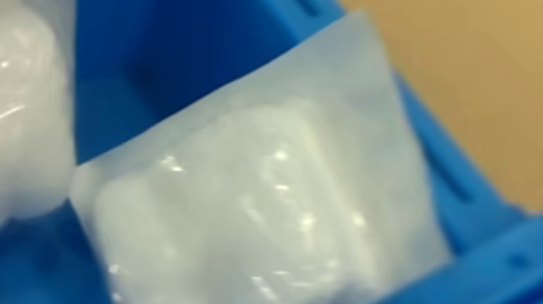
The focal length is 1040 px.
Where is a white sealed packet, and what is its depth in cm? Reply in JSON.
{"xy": [251, 225], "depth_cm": 22.8}
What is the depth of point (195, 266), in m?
0.229
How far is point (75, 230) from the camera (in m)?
0.269
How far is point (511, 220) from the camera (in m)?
0.232
